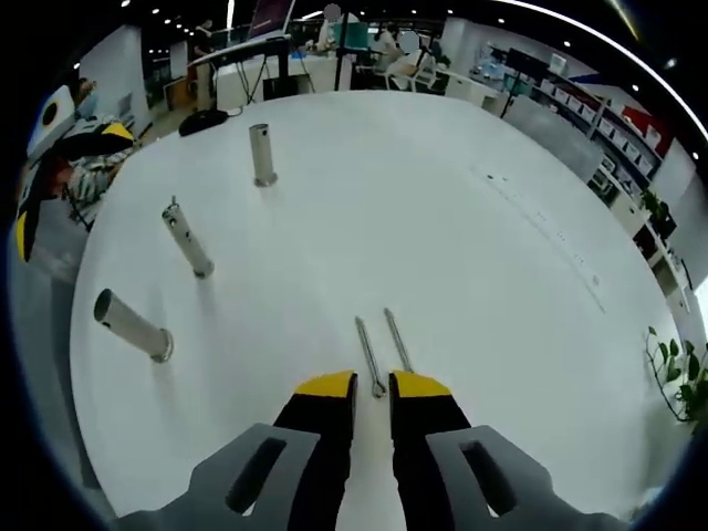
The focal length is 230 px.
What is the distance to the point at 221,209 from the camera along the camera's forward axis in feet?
0.635

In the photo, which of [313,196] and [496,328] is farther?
[313,196]

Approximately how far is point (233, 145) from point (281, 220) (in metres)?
0.207

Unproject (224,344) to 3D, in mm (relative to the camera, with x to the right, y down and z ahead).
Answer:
(-90, 47, 126)

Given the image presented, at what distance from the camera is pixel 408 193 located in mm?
236

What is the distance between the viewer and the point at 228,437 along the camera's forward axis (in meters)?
0.093

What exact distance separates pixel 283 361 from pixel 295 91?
258.3 centimetres

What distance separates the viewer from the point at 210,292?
14.5 centimetres

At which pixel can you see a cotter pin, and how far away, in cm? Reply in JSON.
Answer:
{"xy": [370, 355], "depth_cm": 13.6}

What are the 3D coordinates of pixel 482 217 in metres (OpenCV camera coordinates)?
(0.130, -0.059, 0.232)

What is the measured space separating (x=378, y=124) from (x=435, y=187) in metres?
0.198

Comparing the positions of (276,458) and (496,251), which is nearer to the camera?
(276,458)

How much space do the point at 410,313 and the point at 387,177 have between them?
6.40 inches

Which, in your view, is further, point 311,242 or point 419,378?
point 311,242

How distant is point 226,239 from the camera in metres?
0.173

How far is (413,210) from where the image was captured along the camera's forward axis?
219 millimetres

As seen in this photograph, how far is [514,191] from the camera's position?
0.946ft

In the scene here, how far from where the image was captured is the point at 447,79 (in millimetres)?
2397
